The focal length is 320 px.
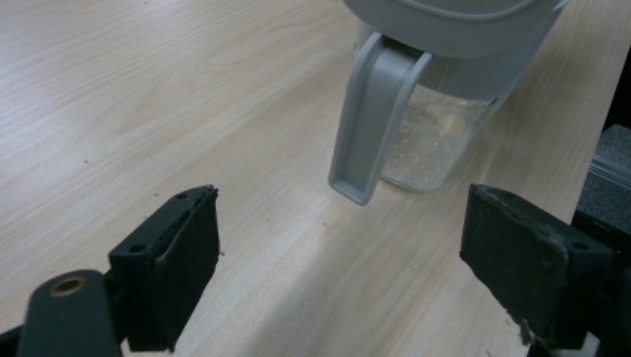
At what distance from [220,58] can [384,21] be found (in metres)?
0.182

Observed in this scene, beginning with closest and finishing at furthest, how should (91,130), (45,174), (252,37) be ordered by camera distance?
(45,174)
(91,130)
(252,37)

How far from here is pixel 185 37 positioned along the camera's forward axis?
270 mm

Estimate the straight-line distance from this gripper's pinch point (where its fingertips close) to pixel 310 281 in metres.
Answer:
0.056

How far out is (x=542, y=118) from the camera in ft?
0.771

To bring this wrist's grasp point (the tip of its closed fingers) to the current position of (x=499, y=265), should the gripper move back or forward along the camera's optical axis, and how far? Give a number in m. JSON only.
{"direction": "back", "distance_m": 0.032}

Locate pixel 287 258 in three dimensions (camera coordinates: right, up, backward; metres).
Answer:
(-0.014, -0.039, -0.158)

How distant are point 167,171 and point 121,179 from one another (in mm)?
24

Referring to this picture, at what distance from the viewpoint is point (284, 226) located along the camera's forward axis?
6.60 inches

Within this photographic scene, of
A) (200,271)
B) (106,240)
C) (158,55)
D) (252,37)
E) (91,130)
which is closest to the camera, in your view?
(200,271)

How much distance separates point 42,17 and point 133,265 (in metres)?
0.330

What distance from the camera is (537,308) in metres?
0.069

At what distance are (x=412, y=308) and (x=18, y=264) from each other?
0.181 metres

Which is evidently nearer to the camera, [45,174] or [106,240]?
[106,240]

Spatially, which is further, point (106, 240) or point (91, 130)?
point (91, 130)

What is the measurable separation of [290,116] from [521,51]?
0.137 m

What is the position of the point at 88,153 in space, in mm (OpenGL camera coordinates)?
(-133, 15, -188)

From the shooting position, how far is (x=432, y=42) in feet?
0.337

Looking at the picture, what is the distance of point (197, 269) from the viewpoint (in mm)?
81

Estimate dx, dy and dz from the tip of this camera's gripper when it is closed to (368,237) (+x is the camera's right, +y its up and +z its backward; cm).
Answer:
(1.8, -2.3, -5.3)

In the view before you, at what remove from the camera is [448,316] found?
14.5 centimetres

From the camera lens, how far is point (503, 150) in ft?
0.693

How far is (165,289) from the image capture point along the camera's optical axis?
66mm

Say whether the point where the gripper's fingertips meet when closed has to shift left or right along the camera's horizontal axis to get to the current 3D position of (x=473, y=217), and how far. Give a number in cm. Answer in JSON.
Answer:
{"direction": "right", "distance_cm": 3.6}

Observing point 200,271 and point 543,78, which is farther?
point 543,78

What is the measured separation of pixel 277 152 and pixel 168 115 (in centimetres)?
7.9

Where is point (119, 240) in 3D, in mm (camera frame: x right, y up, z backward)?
(-96, -30, -157)
